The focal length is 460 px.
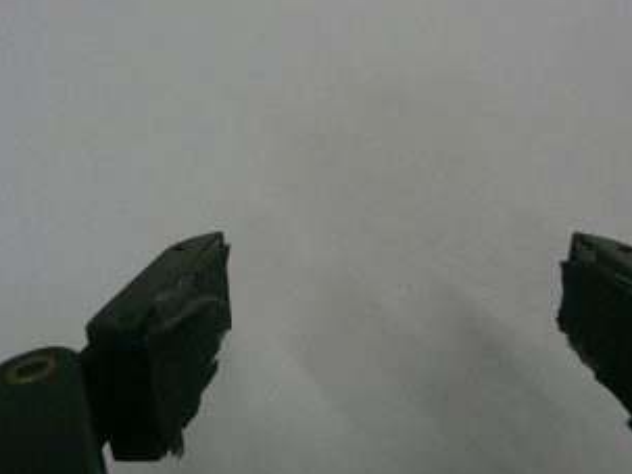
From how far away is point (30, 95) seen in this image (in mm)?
171

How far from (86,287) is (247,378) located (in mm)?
57

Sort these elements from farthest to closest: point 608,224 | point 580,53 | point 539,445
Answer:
point 580,53
point 608,224
point 539,445

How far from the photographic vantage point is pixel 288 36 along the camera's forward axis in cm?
17.6

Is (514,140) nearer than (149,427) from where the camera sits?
No

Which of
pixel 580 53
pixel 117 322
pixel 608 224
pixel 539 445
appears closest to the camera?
pixel 117 322

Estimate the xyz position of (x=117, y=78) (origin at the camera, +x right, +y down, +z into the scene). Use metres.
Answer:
(-0.072, -0.058, 0.172)

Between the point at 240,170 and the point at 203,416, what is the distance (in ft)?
0.251

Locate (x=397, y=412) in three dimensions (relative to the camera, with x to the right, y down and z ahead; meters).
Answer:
(0.022, 0.048, 0.122)

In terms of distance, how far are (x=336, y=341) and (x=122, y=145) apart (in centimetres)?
9.9

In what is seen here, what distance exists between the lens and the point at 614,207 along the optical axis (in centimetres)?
14.0

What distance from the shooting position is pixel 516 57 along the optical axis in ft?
0.545

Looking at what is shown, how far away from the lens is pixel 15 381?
0.213 ft

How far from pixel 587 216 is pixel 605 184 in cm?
1.5

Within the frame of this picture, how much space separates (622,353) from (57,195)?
16.2 centimetres

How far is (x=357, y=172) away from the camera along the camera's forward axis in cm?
15.1

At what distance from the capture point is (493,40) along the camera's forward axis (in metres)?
0.170

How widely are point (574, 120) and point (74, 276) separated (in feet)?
0.571

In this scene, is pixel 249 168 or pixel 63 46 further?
pixel 63 46

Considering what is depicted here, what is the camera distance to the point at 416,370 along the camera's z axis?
12.6cm

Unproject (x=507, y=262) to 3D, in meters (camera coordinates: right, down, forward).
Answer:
(0.059, 0.008, 0.136)

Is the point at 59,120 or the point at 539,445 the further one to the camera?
the point at 59,120

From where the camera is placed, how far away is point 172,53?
0.575 feet
